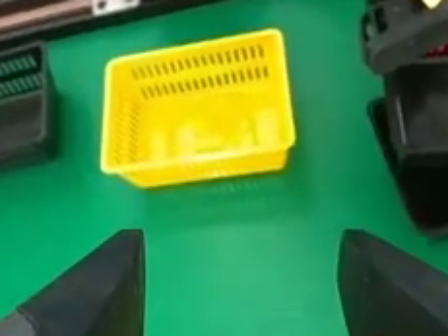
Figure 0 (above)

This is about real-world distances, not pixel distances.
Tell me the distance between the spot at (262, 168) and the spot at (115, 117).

Best guess: 12.9 cm.

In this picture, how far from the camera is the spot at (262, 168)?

About 51.0 cm from the camera.

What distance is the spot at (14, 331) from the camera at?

Roughly 6.9 cm.

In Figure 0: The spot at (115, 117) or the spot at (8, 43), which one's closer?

That's the spot at (115, 117).

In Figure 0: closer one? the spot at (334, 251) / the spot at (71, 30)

It looks like the spot at (334, 251) is nearer.

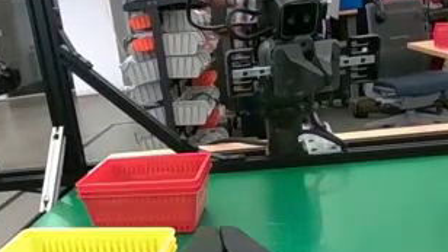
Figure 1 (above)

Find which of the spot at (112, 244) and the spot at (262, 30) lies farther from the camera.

The spot at (262, 30) is deeper.

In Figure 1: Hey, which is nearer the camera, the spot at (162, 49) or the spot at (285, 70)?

That's the spot at (285, 70).

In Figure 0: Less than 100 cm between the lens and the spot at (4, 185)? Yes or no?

yes

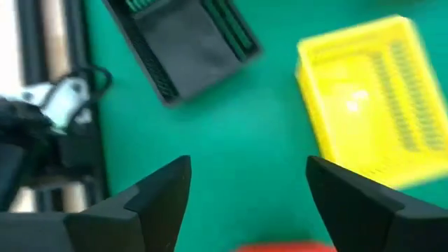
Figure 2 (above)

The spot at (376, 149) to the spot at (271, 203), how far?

Close to 13.9 cm.

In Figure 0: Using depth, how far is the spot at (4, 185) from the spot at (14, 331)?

I'd say 53.5 cm.

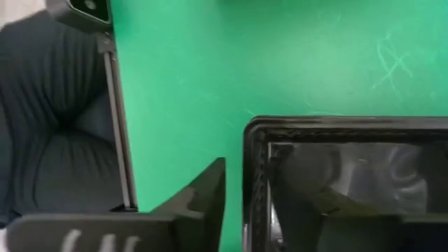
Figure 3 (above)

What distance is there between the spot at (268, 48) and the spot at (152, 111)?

approx 11.9 cm

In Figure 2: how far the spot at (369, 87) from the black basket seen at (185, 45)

Roughly 22.8 cm in a straight line.

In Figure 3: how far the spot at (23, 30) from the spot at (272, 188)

61.1 cm or so.

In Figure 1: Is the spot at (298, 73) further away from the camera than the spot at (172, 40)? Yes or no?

no

